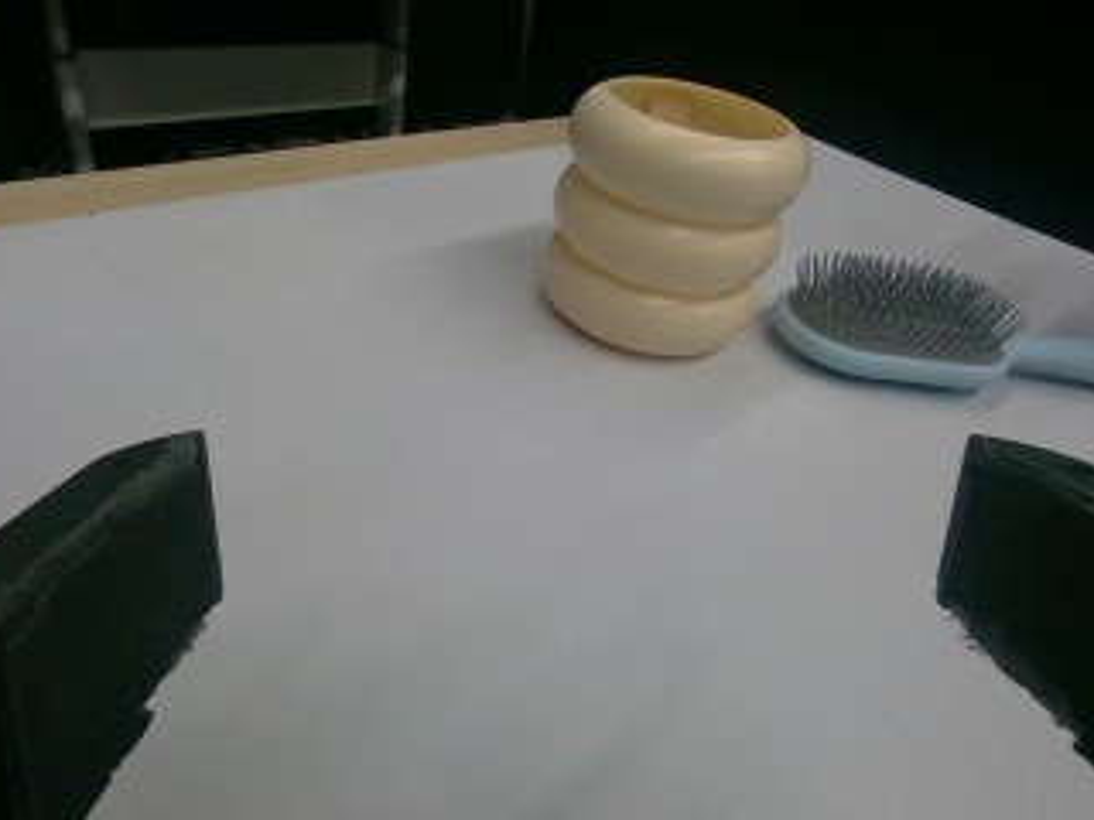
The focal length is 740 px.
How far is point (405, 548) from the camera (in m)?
0.231
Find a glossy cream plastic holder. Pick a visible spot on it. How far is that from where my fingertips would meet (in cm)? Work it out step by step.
Where the fingertips would meet: pixel (575, 459), depth ≈ 11.4 cm
Glossy cream plastic holder: pixel (685, 175), depth ≈ 28.1 cm
Forward = object depth - fingertip depth = 28.1 - 11.4 = 16.7 cm
Right of the fingertips ≈ 5.6 cm
Down from the fingertips ≈ -9.6 cm
Total distance = √(forward² + right² + down²) = √(16.7² + 5.6² + (-9.6)²) = 20.1 cm
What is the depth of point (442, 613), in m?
0.215
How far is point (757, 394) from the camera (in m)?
0.331
